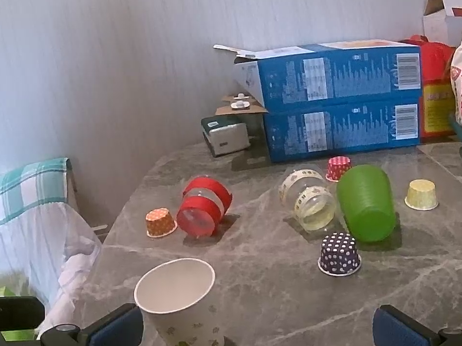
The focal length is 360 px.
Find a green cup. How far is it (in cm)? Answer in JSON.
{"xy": [364, 192], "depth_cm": 42.3}
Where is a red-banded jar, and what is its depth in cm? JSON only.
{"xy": [207, 201], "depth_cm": 49.2}
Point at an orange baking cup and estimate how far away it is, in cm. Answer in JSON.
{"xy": [161, 225], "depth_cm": 53.0}
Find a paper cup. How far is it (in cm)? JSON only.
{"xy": [175, 295], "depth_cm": 32.4}
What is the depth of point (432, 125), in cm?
68.2
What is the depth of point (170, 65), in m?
0.834
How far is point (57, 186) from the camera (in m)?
0.868
